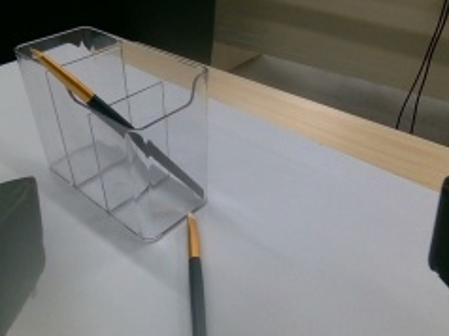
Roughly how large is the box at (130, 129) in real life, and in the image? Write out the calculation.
Real span: about 14.9 cm
Edges: (101, 30), (162, 232)
Apparent span = sqrt((162 - 101)^2 + (232 - 30)^2) = 211 px
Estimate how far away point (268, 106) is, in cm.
44.7
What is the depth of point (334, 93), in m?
1.590
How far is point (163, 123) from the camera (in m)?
0.224
